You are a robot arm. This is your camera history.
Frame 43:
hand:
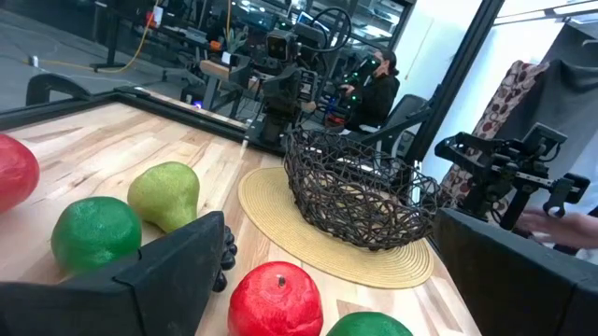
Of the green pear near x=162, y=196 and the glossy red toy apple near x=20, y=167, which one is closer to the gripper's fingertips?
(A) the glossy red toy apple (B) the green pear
(B)
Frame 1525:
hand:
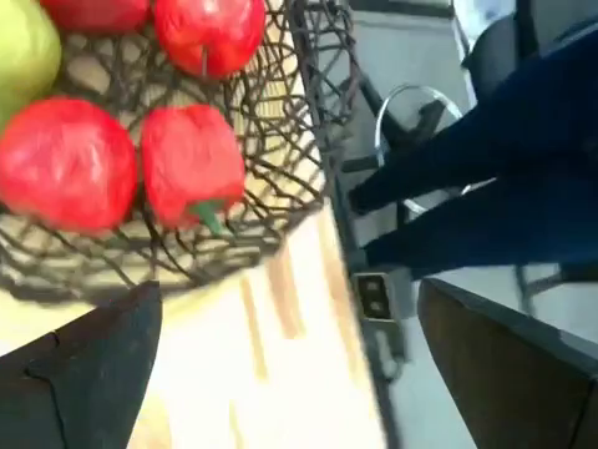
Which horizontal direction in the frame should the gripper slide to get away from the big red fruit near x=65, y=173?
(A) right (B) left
(A)
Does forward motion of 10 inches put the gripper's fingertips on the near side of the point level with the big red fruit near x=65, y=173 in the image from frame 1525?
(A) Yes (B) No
(B)
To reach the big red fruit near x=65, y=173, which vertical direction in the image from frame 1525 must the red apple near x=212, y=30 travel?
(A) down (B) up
(A)
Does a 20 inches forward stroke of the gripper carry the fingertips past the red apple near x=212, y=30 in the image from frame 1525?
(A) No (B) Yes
(B)
